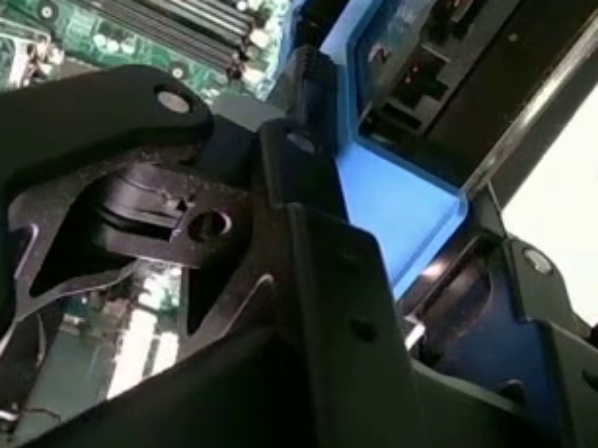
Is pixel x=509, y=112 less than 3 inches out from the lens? No
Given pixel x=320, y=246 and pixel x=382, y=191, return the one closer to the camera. Pixel x=320, y=246 is closer to the camera.
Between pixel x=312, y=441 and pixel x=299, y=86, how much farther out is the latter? Around 3.0 inches deeper.
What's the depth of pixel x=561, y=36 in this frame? Roughly 5.0 inches from the viewpoint.
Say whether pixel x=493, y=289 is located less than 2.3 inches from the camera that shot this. No
